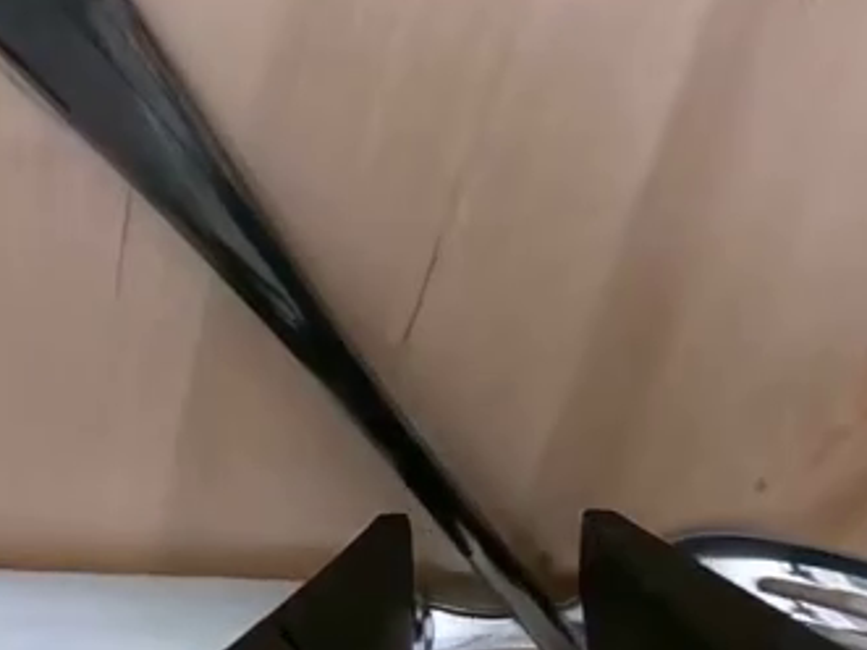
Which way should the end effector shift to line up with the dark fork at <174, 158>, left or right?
Left.
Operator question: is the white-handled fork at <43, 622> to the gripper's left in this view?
Yes.
